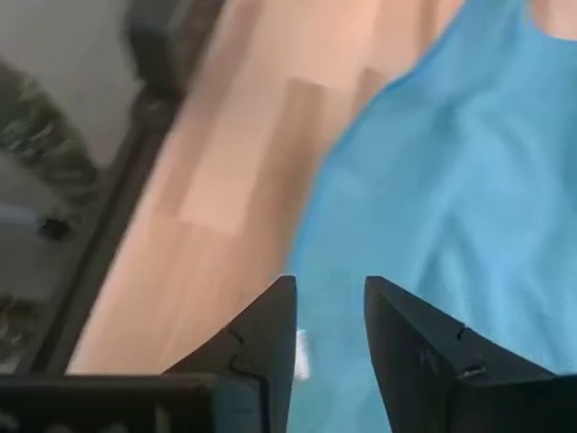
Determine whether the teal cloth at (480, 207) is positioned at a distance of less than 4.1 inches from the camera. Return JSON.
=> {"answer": false}
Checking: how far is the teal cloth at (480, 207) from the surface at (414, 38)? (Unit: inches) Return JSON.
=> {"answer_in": 5.1}
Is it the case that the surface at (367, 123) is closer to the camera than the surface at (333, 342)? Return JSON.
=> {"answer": false}
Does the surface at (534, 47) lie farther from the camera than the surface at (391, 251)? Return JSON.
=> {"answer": true}
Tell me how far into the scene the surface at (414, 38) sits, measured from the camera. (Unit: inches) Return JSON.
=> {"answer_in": 11.2}
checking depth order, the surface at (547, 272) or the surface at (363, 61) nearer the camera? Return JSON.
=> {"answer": "surface at (547, 272)"}
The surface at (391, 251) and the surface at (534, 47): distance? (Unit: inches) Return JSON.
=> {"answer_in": 8.1}
